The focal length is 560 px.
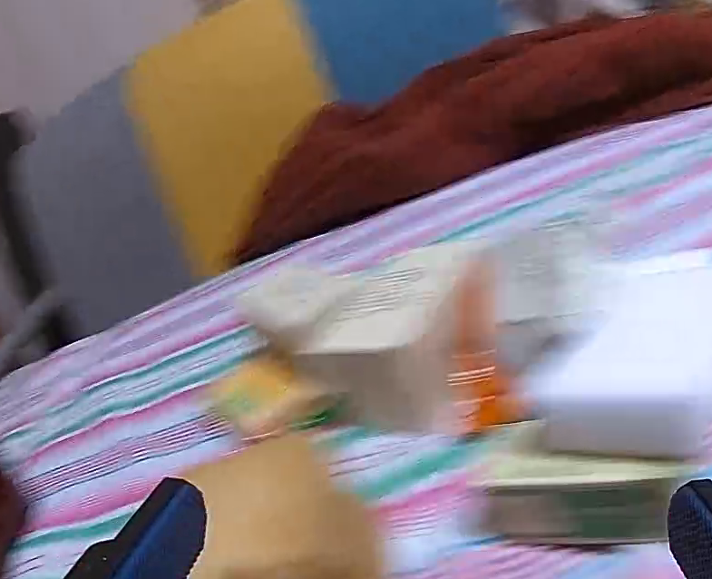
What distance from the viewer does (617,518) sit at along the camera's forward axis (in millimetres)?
142

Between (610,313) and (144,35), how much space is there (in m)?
1.350

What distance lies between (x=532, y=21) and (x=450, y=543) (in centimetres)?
113.3

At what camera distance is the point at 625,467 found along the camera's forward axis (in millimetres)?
139

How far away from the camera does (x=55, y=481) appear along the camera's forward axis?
0.348 m

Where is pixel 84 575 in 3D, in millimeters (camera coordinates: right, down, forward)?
(-46, 45, 75)

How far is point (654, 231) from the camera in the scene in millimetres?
317

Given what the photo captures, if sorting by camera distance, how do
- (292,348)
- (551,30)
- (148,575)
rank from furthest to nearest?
(551,30) > (292,348) > (148,575)

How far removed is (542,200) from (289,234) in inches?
10.45

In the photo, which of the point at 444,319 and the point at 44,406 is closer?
the point at 444,319

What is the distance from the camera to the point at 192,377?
0.405 m

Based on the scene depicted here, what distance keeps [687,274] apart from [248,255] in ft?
1.651

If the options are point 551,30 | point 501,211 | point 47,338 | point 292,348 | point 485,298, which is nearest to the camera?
point 485,298

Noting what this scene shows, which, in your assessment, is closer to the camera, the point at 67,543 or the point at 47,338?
the point at 67,543

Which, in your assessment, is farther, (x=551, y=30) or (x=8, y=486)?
(x=551, y=30)

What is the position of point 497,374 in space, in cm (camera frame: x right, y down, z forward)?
(5.9, 3.6, 22.9)

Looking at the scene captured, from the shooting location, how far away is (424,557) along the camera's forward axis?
0.618 ft

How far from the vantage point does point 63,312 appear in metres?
1.185

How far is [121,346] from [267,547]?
1.389 ft

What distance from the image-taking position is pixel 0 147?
1.185 m

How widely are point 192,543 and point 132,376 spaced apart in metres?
0.379

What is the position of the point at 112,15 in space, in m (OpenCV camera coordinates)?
(-0.624, -0.676, 1.178)

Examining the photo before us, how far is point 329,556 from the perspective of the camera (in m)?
0.150
